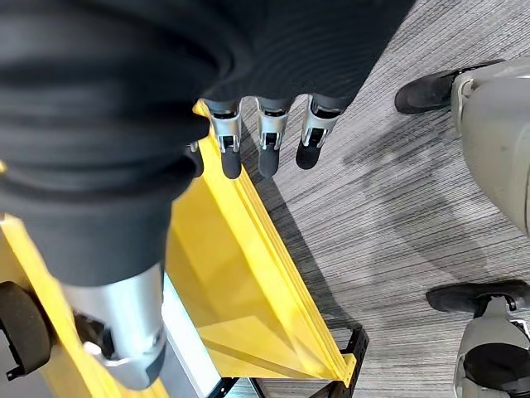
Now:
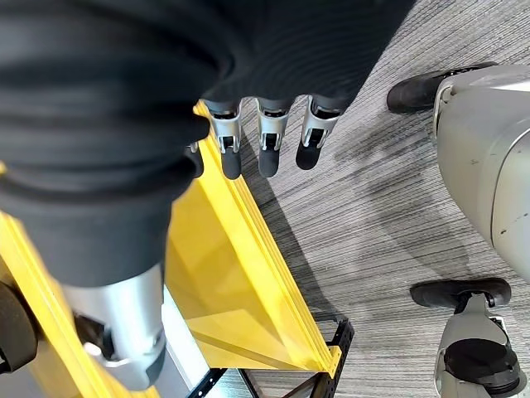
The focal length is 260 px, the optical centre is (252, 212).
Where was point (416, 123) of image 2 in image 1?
[425, 124]
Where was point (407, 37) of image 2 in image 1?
[412, 39]
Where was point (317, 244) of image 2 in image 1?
[328, 249]
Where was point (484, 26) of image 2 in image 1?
[491, 25]
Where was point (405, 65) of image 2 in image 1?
[412, 66]
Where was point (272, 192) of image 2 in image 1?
[281, 198]
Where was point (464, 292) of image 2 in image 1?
[483, 295]
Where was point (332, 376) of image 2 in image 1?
[347, 385]
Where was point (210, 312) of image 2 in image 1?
[221, 319]
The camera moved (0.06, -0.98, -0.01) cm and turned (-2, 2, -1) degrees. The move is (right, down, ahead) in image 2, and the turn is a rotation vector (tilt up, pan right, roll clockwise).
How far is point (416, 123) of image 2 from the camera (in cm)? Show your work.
Same point in image 1: (425, 124)
Lens distortion: small
With the camera's turn undone = (425, 124) rotated by (2, -2, 1) degrees = (416, 119)
Shift in y = 119 - 123 = -4 px, too small to triangulate
Depth by eye ≈ 52.9 cm
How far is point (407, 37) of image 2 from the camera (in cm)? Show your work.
Same point in image 1: (412, 39)
Lens distortion: small
With the camera's turn undone = (412, 39) rotated by (2, -2, 1) degrees = (406, 32)
Shift in y = 32 - 37 = -5 px, too small to triangulate
Depth by eye ≈ 49.7 cm
